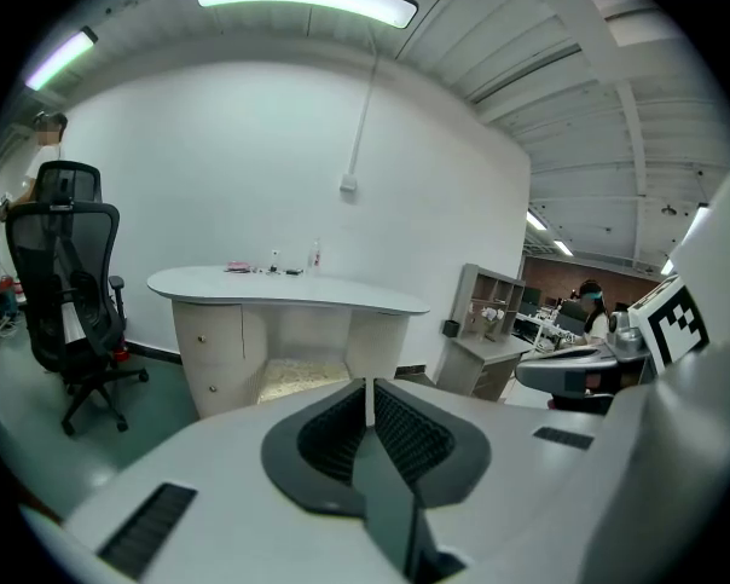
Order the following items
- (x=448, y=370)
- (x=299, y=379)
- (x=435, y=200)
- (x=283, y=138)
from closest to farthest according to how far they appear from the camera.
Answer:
(x=299, y=379) → (x=283, y=138) → (x=435, y=200) → (x=448, y=370)

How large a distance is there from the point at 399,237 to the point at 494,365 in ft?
5.37

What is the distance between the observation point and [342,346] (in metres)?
1.20

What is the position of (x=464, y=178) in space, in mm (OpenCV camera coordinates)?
(793, -915, 1209)

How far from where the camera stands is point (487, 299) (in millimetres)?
1390

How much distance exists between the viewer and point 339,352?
120.0cm

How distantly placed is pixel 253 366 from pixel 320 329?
0.52 m

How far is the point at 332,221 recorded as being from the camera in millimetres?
1007

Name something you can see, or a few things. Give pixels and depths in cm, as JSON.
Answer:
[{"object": "stool", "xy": [300, 375], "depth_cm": 65.4}, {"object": "table", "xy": [285, 287], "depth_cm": 69.0}]

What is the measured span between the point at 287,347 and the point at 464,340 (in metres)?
1.34

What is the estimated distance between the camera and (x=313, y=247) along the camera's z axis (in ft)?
3.03

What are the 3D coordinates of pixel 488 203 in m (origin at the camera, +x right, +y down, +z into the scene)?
(1.099, -0.790, 1.339)

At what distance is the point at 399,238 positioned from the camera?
45.39 inches

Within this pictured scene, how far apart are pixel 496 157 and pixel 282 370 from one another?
2326 millimetres

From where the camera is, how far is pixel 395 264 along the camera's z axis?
1185 mm

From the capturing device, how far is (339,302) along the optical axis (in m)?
0.63

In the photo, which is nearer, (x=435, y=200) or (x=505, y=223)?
(x=435, y=200)
